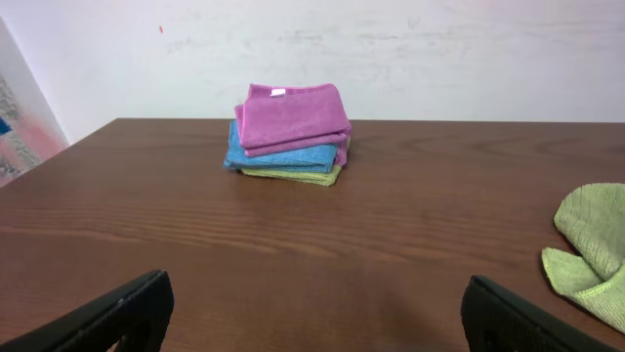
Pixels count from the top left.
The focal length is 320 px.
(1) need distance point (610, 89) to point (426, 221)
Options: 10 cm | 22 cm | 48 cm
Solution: 48 cm
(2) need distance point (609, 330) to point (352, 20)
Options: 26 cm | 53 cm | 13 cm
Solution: 53 cm
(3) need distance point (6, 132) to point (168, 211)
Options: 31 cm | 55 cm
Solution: 55 cm
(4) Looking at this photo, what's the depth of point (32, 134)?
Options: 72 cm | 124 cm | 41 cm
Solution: 72 cm
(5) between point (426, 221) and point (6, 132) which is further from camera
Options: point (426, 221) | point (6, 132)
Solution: point (6, 132)
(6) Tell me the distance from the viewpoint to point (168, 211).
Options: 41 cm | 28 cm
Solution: 41 cm
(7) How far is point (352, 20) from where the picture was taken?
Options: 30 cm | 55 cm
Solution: 55 cm
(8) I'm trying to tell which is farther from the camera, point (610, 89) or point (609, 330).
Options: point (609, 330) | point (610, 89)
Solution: point (610, 89)
